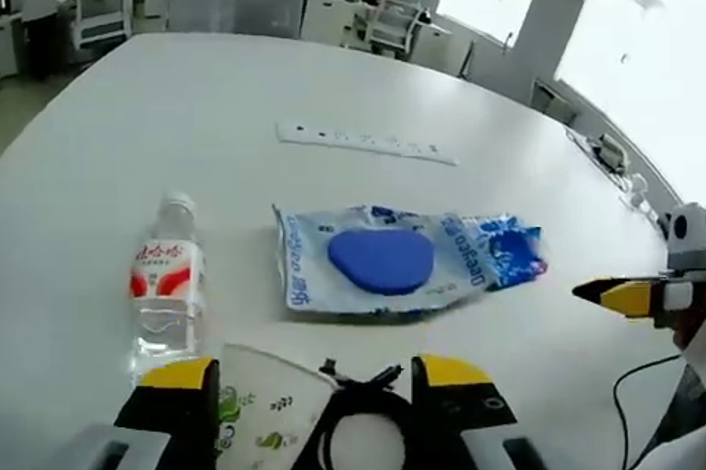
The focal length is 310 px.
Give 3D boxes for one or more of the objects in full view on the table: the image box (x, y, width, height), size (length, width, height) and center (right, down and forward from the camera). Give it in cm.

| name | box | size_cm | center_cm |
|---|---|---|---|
| blue wet wipes pack | [274, 206, 271, 108] | [34.1, 12.3, 3.6] | [9.7, 1.6, 32.1] |

